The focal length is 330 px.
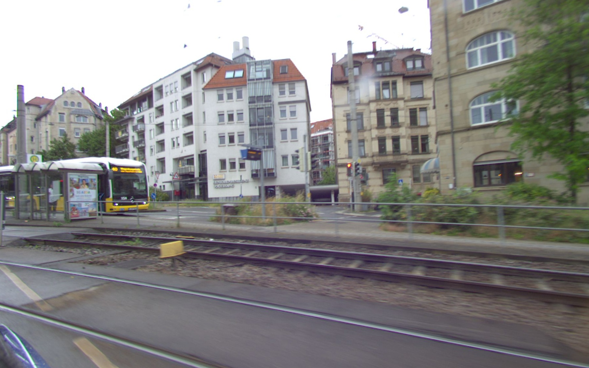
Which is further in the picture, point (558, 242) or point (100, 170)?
point (100, 170)

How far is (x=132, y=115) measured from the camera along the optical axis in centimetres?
6085

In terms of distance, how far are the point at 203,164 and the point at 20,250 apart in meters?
39.2

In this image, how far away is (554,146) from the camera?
14.1 metres

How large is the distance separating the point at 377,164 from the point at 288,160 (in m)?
10.7

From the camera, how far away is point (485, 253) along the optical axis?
7092mm

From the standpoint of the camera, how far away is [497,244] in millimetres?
8390

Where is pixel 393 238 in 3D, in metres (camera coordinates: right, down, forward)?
(2.80, 1.50, 9.43)

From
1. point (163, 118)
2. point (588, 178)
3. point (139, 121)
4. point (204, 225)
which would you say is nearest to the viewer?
point (204, 225)

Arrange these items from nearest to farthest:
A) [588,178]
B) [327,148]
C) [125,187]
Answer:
[588,178] → [125,187] → [327,148]

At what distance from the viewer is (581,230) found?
868cm

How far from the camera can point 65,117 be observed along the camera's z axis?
69.3 metres

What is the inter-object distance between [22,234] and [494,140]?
74.2 ft

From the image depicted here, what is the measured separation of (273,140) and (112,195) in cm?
2898

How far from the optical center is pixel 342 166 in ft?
131

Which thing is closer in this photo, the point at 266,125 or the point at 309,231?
the point at 309,231

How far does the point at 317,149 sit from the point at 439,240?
70.7 meters

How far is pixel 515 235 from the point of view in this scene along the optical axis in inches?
370

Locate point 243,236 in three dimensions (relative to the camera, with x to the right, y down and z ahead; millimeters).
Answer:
(-1537, 1548, 9893)

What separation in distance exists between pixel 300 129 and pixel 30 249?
1326 inches

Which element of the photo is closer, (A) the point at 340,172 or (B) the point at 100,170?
(B) the point at 100,170

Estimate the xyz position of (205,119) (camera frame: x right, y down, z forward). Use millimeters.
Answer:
(-13110, -9304, 48227)

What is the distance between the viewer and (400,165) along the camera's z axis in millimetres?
39229
